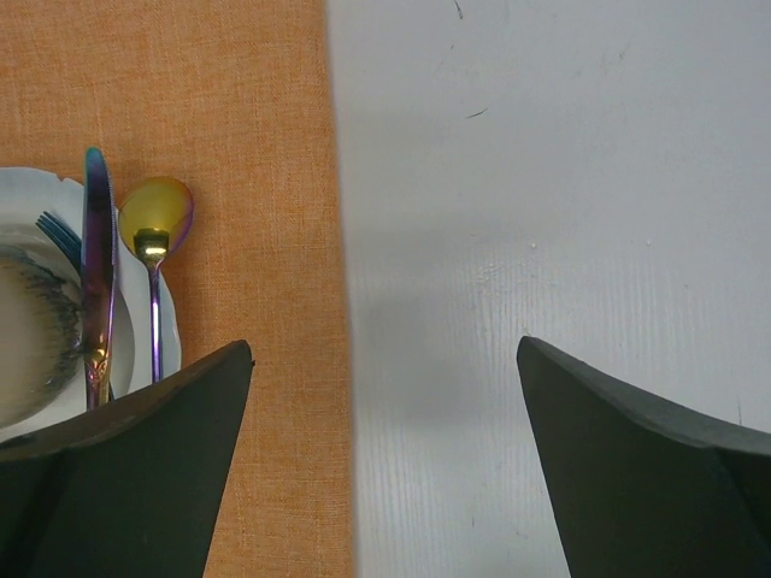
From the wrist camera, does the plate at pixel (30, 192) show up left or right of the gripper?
From what I can see, left.
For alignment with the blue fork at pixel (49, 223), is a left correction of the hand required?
yes
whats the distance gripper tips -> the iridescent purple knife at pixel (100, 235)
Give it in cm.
I'd put it at 19.6 centimeters.
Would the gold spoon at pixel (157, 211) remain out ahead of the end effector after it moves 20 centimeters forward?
no
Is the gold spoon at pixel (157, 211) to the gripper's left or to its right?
Hmm, left.
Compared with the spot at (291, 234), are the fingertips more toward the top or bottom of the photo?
The fingertips are closer to the bottom edge than the spot at (291, 234).
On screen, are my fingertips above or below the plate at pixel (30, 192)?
The fingertips appear below the plate at pixel (30, 192) in the picture.
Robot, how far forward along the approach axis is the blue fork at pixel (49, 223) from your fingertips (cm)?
Close to 11.9 centimeters.
